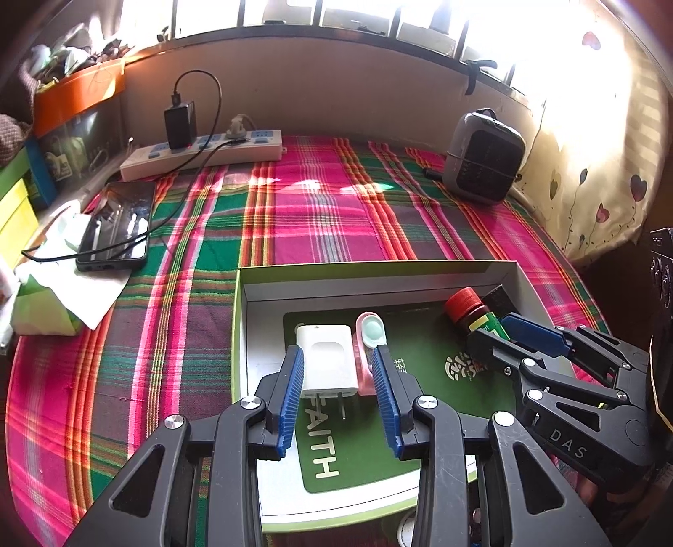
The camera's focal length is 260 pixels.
Measured from the camera, the spot at pixel column 421, row 298 is 0.201 m away.
Measured from the camera, the spot at pixel column 223, row 469 is 0.048 m away.
Measured from the camera, the spot at pixel column 348, row 306 is 0.188 m away.
Measured from the camera, the spot at pixel column 502, row 341 is 0.128 m away.
Measured from the camera, the spot at pixel column 351, row 404 is 0.143 m away.
Measured from the camera, the spot at pixel column 368, row 357 is 0.143 m away.
The z-distance from the camera to the spot at pixel column 490, row 183 is 0.313 m.
The distance from the spot at pixel column 421, row 298 to the spot at pixel column 223, row 469 is 0.184 m.
